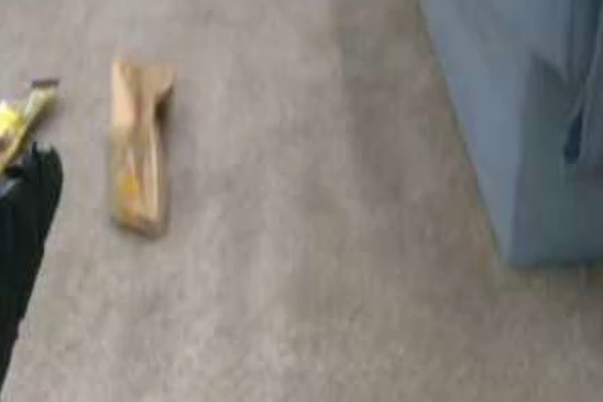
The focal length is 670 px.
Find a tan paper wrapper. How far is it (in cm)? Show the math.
Location: (139, 87)
Opposite edges: (135, 229), (143, 63)
Size in pixels = √((143 - 135)² + (229 - 63)²) = 166 px
Real size ≈ 16.8 cm
Depth = focal length · real size / size in pixels = 670 · 16.8 / 166 = 67.8 cm
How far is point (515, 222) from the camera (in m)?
0.564
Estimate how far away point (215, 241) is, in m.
0.668
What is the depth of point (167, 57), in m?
0.902
